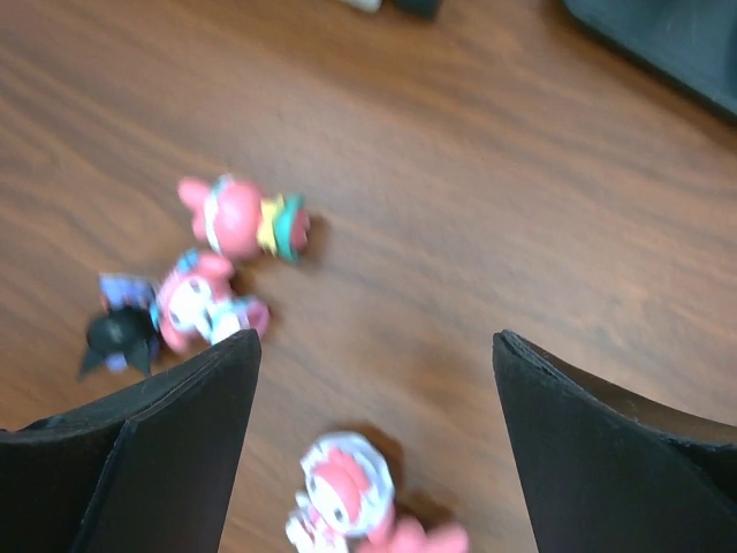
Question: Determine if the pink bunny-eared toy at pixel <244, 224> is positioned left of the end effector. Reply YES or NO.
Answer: YES

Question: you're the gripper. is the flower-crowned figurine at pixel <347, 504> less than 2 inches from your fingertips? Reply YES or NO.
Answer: NO

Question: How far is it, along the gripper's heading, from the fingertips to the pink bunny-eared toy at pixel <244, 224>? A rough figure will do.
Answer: Approx. 4 inches

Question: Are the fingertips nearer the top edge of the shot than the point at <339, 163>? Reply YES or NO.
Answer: NO

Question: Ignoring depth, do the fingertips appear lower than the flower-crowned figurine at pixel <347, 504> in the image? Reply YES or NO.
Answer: NO

